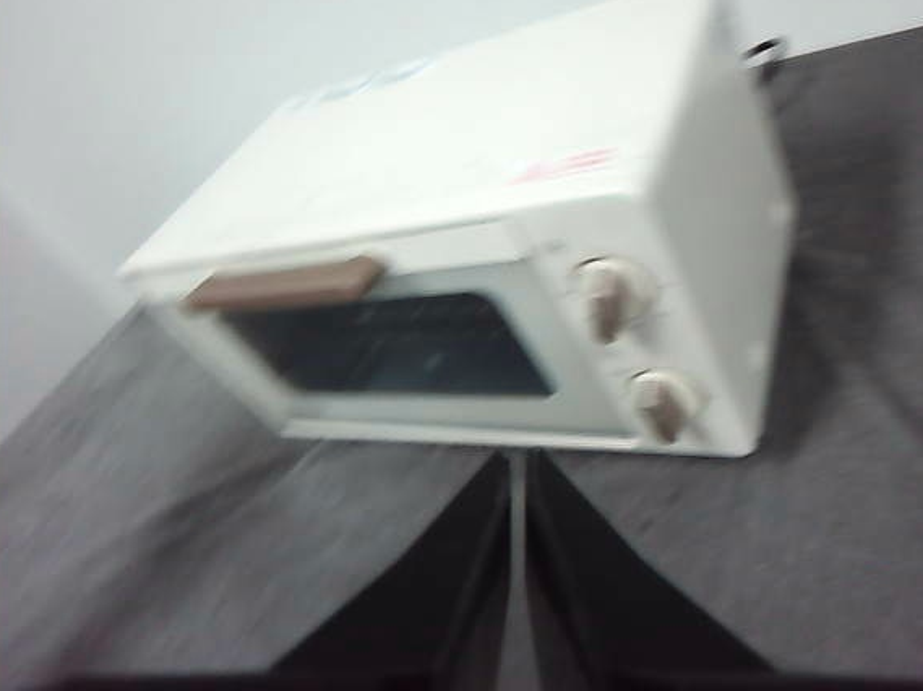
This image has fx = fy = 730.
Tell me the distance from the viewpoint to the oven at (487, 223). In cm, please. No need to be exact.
32 cm
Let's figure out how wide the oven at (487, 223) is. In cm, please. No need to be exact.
26 cm
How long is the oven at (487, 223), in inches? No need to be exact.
16 in
